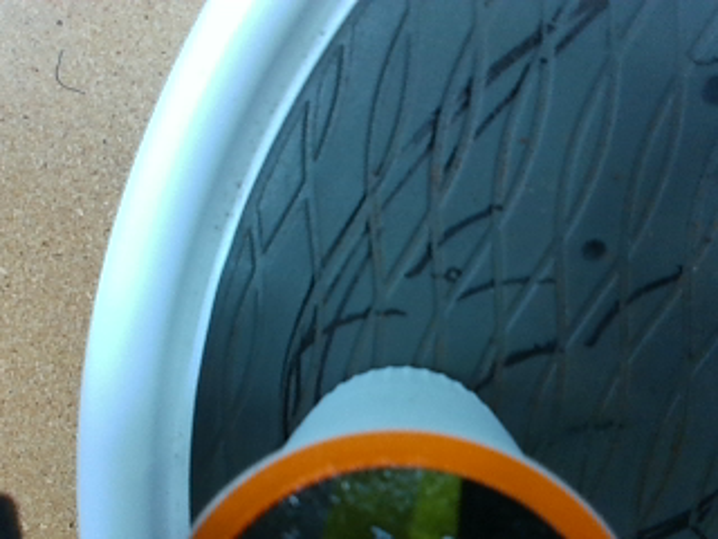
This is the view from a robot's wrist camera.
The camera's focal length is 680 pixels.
Input: If I'm looking through this camera, how far away is the point at (x=519, y=355)? Reply in plain English.
Output: Its depth is about 0.110 metres.
Input: Which is farther from the spot the photo was taken from, the point at (x=346, y=284) or the point at (x=10, y=376)? Reply in plain English.
Output: Farther: the point at (x=10, y=376)
Input: the depth at the point at (x=265, y=209)? Reply in plain English.
Output: About 0.109 metres.
Input: Compute the norm of the vector from the point at (x=337, y=382) to the point at (x=346, y=284). Reply in plain English.
Output: Looks like 0.017 metres.
Input: What's the depth to the point at (x=416, y=205)? Reply in plain English.
Output: Maybe 0.107 metres.
Input: Depth to the point at (x=337, y=382), please. Reply in plain English.
Output: The point at (x=337, y=382) sits about 0.113 metres away.
Input: Between the point at (x=698, y=389) and the point at (x=10, y=376), what's the distance? Reply in plain English.
Output: It's about 0.296 metres.
